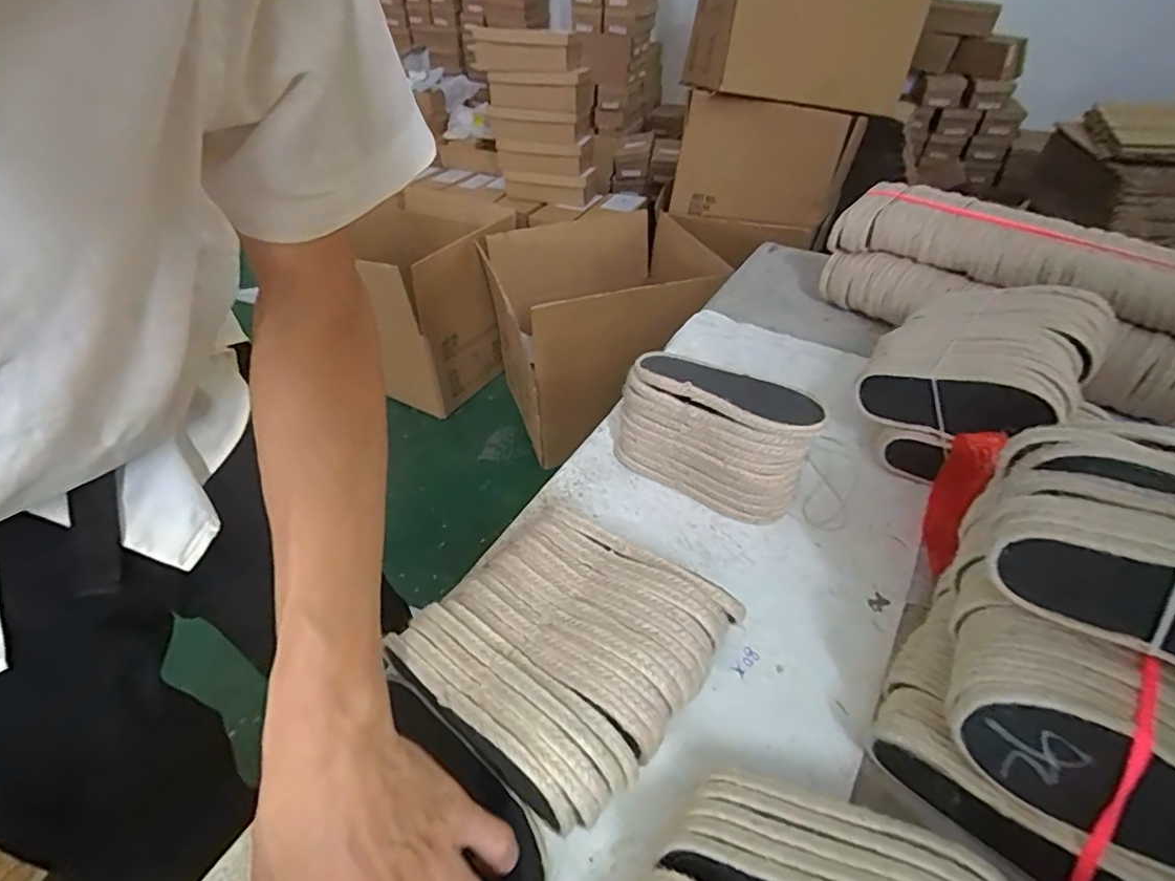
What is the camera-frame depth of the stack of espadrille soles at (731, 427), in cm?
54.3
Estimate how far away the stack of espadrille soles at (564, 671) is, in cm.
40.9
